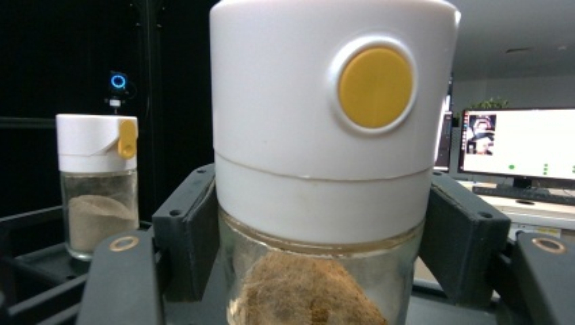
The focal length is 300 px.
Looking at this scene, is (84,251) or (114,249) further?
(84,251)

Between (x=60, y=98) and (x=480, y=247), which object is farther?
(x=60, y=98)

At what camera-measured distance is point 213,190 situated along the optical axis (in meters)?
0.084

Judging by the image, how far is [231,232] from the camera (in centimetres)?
7.3

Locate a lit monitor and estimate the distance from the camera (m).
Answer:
[520,145], 1.471 m

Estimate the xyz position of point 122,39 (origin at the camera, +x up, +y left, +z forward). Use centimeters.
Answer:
(50.6, 67.6, 120.5)

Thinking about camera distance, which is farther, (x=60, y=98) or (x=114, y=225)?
(x=60, y=98)

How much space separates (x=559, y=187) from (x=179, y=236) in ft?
6.242

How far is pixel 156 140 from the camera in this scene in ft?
4.204

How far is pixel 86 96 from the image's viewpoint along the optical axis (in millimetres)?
1134

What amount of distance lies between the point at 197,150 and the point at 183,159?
0.076 meters

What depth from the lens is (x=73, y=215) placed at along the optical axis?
21.7 centimetres

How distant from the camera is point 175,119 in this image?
1326 millimetres

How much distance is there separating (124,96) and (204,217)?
1.366 metres

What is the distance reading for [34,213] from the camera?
0.237 meters

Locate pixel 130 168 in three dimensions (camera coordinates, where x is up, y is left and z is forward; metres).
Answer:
(-0.005, 0.121, 0.228)

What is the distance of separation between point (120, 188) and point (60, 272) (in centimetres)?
7.0

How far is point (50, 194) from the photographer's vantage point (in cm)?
101.2
